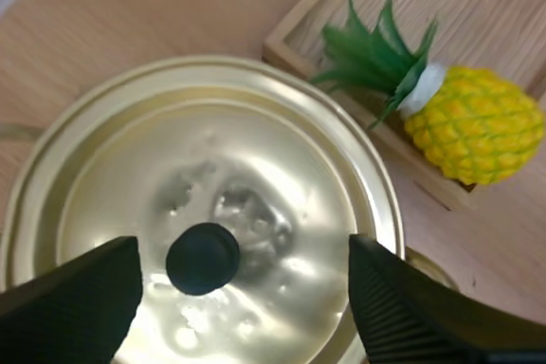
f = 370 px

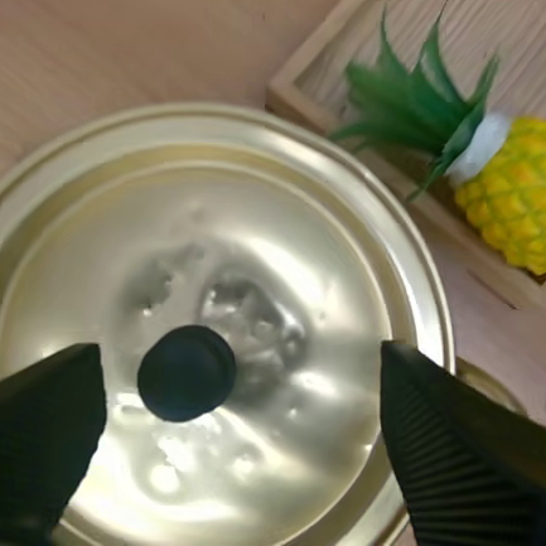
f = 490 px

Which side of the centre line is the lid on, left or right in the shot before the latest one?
Left
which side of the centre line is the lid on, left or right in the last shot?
Left
